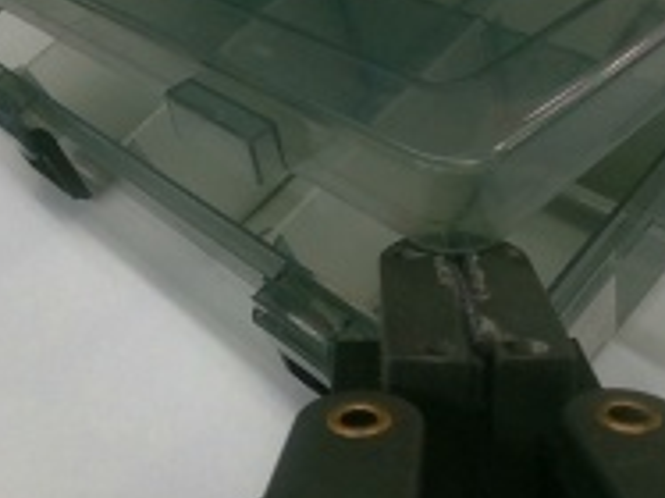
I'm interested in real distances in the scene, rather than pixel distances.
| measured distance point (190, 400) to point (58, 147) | 80 mm |
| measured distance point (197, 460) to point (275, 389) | 23 mm |
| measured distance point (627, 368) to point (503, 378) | 84 mm |
